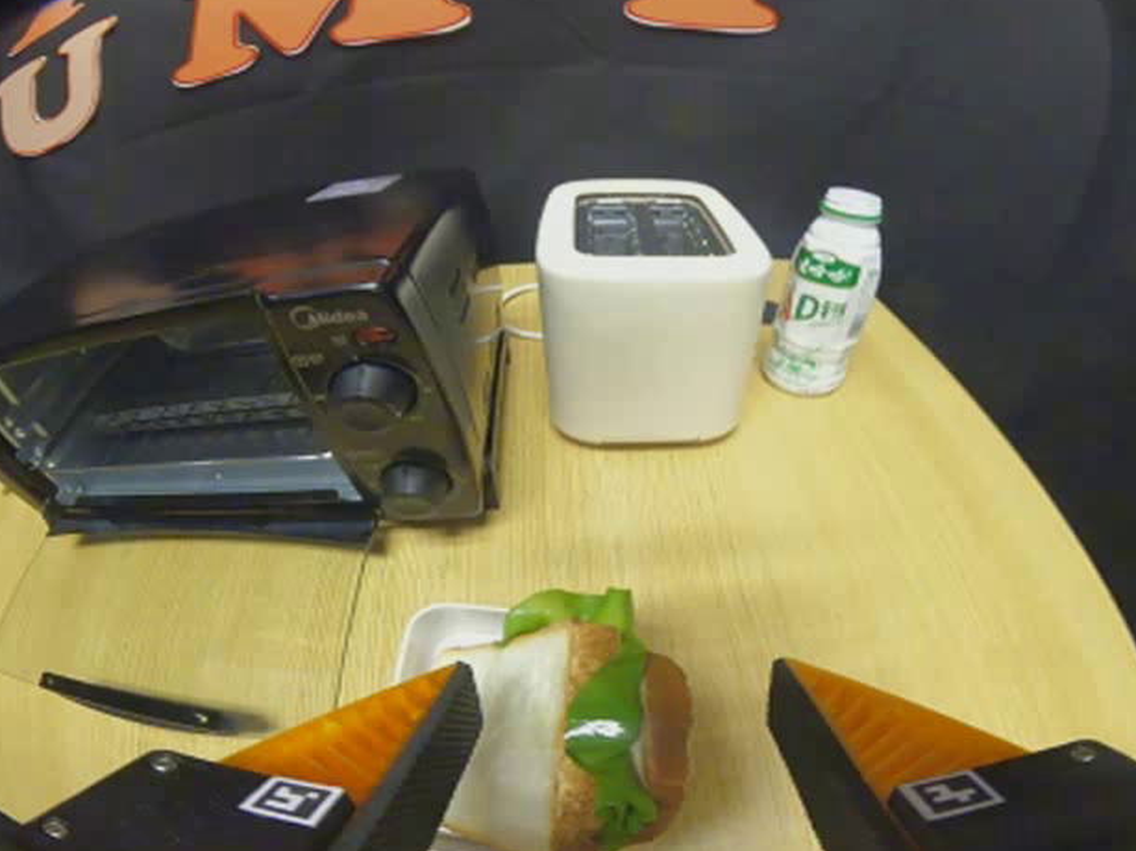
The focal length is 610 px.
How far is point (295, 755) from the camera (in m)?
0.09
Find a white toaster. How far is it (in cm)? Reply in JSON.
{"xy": [654, 263], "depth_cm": 29.2}
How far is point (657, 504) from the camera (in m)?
0.37
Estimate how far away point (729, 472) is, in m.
0.39
